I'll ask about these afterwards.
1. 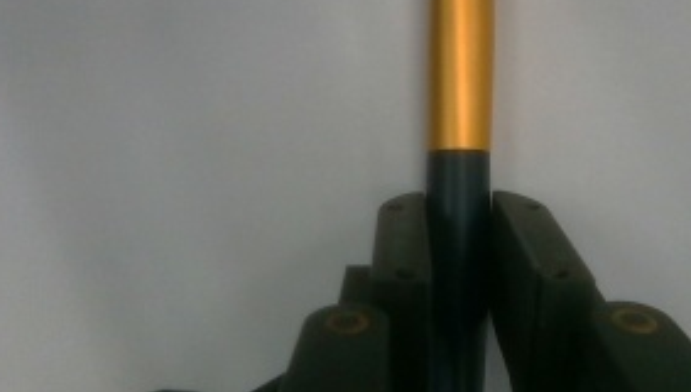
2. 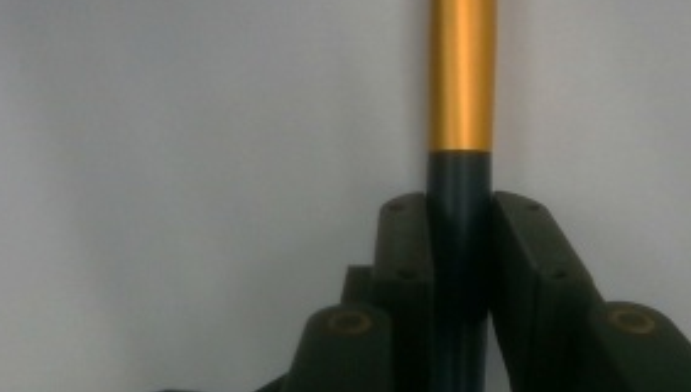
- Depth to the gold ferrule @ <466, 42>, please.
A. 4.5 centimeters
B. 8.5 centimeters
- B
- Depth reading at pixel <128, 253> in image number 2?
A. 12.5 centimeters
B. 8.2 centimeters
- A
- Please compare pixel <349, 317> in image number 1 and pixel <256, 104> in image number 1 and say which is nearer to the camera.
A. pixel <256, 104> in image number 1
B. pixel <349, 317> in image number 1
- B
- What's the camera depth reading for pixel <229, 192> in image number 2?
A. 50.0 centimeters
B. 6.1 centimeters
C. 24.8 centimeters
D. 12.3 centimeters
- D
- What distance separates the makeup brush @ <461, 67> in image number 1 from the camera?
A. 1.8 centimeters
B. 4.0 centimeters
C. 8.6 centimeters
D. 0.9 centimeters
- C
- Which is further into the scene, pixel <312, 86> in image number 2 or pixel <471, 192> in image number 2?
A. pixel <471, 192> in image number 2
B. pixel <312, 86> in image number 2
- B
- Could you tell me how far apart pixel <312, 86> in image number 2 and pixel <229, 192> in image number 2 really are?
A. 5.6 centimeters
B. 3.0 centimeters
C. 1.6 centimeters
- B
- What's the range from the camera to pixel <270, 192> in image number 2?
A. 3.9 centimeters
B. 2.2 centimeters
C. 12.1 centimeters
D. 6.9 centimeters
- C
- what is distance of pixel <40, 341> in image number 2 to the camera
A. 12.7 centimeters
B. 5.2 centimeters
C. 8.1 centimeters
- A
